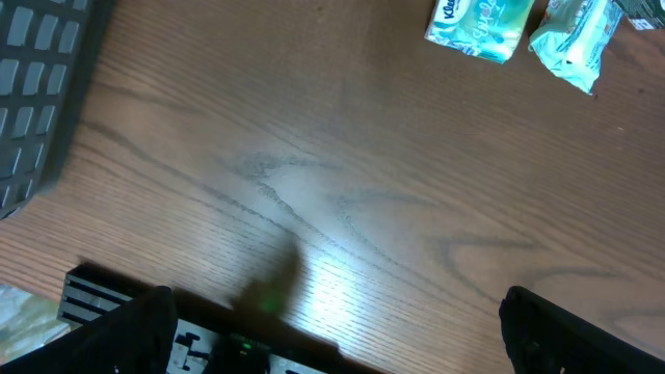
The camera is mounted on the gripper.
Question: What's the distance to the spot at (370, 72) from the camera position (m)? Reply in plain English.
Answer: Looking through the camera, the spot at (370, 72) is about 0.311 meters away.

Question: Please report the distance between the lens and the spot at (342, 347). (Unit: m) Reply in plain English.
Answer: In this image, the depth of the spot at (342, 347) is roughly 0.369 meters.

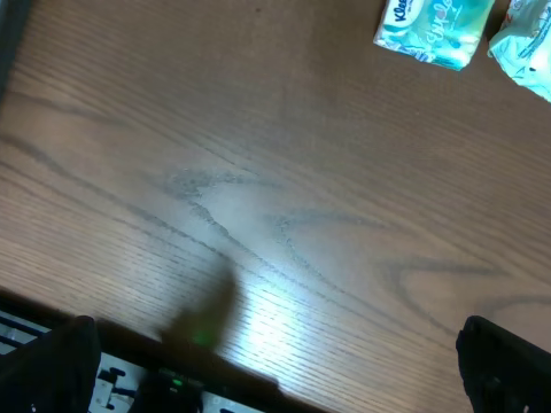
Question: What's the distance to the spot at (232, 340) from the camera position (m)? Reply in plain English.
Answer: Looking through the camera, the spot at (232, 340) is about 0.360 meters away.

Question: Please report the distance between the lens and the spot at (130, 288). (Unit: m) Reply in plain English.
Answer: In this image, the depth of the spot at (130, 288) is roughly 0.353 meters.

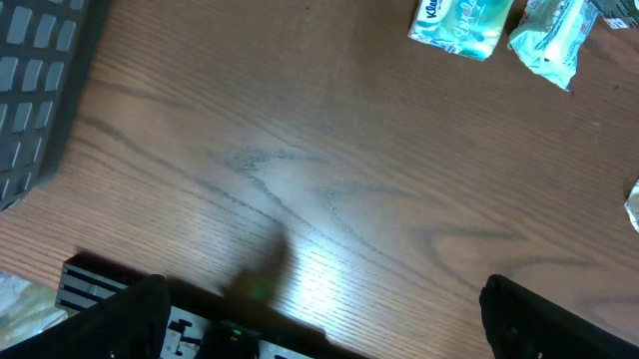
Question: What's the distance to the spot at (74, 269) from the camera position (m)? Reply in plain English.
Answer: Looking through the camera, the spot at (74, 269) is about 0.344 meters away.

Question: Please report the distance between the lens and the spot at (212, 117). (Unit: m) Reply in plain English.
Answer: In this image, the depth of the spot at (212, 117) is roughly 0.324 meters.

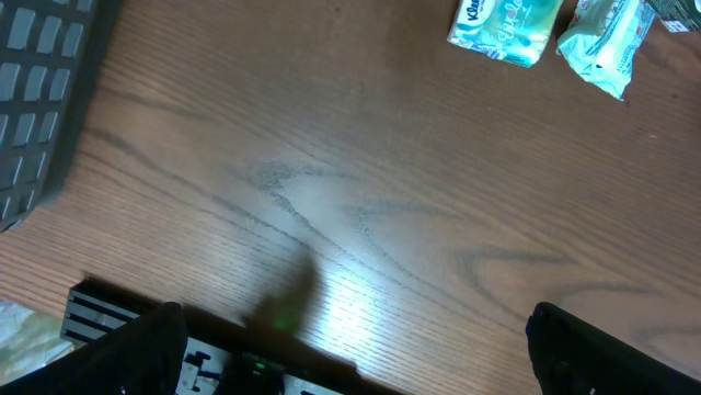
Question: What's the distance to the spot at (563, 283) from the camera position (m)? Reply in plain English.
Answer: Looking through the camera, the spot at (563, 283) is about 0.344 meters away.

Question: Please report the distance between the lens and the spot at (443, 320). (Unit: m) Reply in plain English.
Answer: In this image, the depth of the spot at (443, 320) is roughly 0.357 meters.

